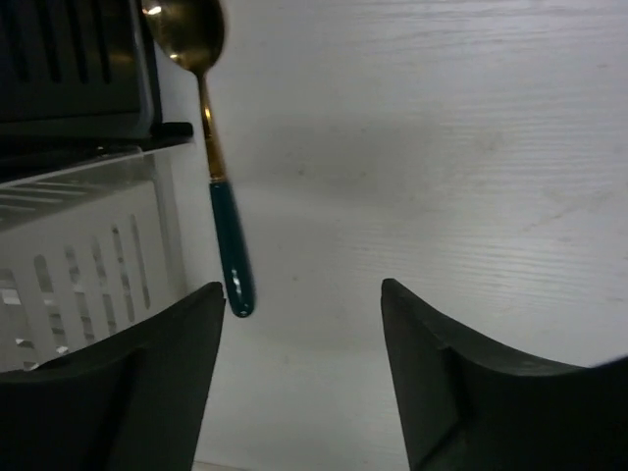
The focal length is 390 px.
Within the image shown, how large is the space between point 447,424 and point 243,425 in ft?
0.80

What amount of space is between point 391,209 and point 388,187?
1.1 centimetres

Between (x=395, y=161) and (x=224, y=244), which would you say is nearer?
(x=395, y=161)

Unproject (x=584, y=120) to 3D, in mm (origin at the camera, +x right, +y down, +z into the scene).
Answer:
(116, -51, 166)

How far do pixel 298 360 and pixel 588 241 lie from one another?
0.569ft

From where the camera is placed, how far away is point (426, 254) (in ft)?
0.67

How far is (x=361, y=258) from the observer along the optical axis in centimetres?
21.3

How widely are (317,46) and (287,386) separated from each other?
20.4 centimetres

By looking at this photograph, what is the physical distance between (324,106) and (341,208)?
5.2cm

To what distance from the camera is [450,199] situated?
19.1 cm

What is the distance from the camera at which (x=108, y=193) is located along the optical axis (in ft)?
0.55

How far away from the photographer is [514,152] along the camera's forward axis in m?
0.18

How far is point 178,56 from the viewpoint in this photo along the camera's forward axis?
0.19 m

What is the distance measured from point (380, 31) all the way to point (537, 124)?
0.266 feet

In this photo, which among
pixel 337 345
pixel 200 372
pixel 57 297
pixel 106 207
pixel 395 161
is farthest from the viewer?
pixel 337 345

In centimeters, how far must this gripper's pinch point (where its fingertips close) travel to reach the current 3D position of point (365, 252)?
7.1

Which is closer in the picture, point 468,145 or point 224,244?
point 468,145

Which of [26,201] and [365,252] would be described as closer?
[26,201]

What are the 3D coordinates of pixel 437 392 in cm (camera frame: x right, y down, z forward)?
(2.6, 3.2, 8.1)

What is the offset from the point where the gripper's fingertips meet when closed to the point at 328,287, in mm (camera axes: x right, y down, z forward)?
(12, 9, 75)

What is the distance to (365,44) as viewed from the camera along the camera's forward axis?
175 mm

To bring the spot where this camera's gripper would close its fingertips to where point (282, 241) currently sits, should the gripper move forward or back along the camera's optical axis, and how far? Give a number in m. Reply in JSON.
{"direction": "forward", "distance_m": 0.071}

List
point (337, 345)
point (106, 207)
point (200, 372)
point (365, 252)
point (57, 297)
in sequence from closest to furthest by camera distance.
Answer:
point (200, 372) → point (57, 297) → point (106, 207) → point (365, 252) → point (337, 345)

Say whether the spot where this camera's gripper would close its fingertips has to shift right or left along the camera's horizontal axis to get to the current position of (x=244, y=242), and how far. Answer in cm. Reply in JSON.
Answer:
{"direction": "left", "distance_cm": 3.6}

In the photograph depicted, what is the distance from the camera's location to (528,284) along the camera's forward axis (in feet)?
0.65

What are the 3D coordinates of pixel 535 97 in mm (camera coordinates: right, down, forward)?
(96, -61, 167)

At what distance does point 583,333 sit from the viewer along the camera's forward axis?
20.1 cm
